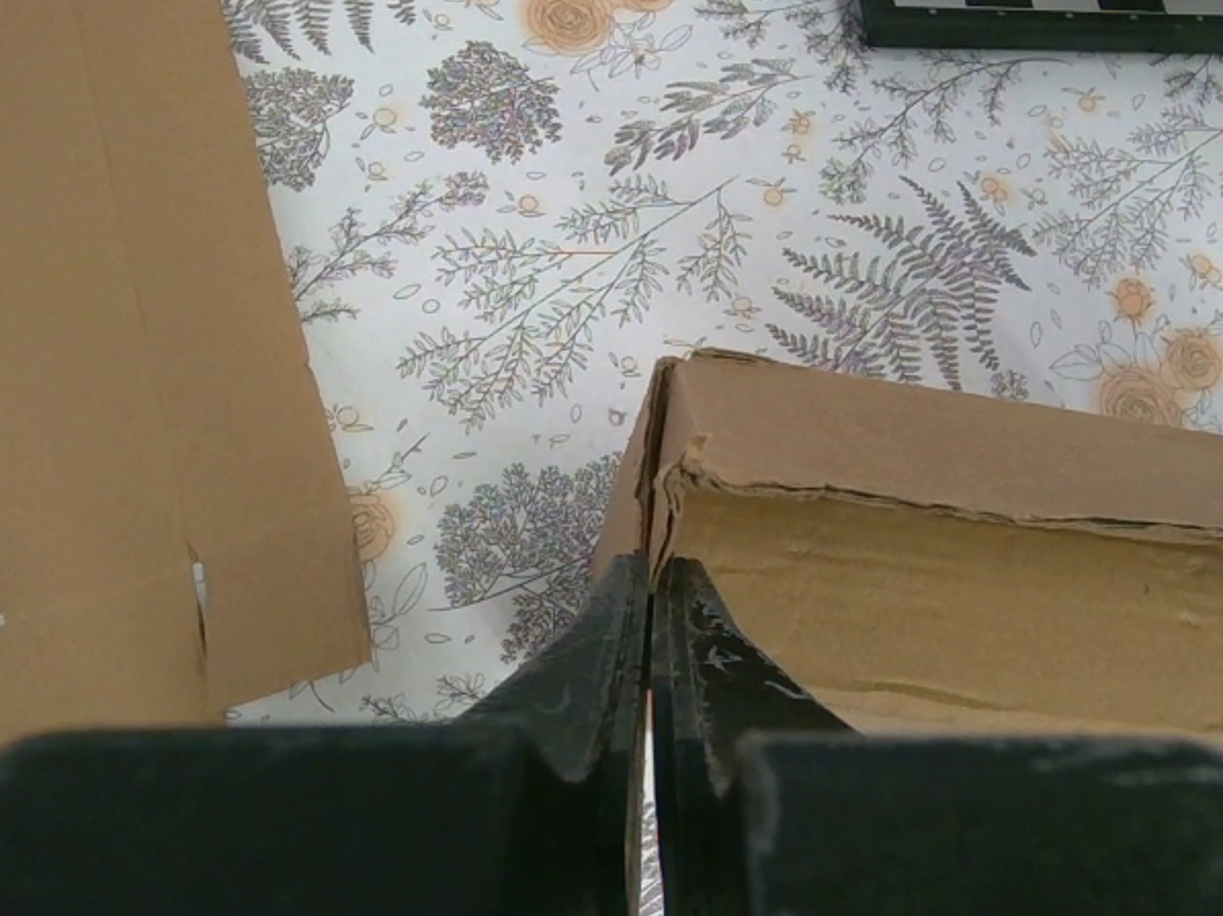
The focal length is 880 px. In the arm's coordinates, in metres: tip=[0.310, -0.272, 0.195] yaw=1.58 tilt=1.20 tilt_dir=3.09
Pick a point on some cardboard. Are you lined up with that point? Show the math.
Cardboard: at (66, 435)
Spot straight below the gripper: (588, 673)
Error right in the picture ≈ -0.191 m
Error up in the picture ≈ 0.080 m
Picture right, in the arm's axes = (cos(yaw), sin(yaw)) = (cos(1.58), sin(1.58)) = (-0.009, 1.000)
Picture up, in the arm's axes = (-sin(yaw), cos(yaw)) = (-1.000, -0.009)
Move = error right * picture right + error up * picture up = -0.191 * (-0.009, 1.000) + 0.080 * (-1.000, -0.009) = (-0.078, -0.192) m
Target = tip + move = (0.310, -0.272) + (-0.078, -0.192) = (0.232, -0.464) m
Distance to move = sqrt((-0.078)^2 + (-0.192)^2) = 0.207 m
Lined up (within 0.02 m)? 0.207 >= 0.02, so no
